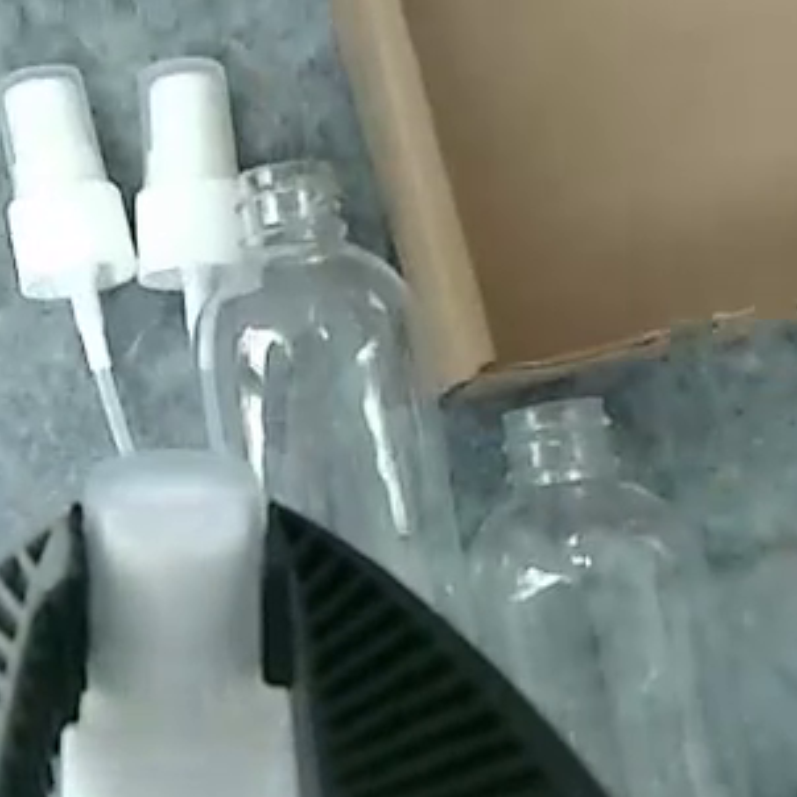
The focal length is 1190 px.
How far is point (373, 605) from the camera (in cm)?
11.8
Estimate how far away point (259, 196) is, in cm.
23.9
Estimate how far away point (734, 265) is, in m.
0.239
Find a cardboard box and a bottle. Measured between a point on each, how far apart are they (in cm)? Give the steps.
Cardboard box: pixel (761, 72), depth: about 24.5 cm
Bottle: pixel (315, 397), depth: about 24.2 cm
Offset in the image plane: about 11.3 cm
Depth offset = 24.5 - 24.2 = 0.3 cm
Distance = sqrt(offset in the image plane^2 + depth offset^2) = sqrt(11.3^2 + 0.3^2) = 11.3 cm
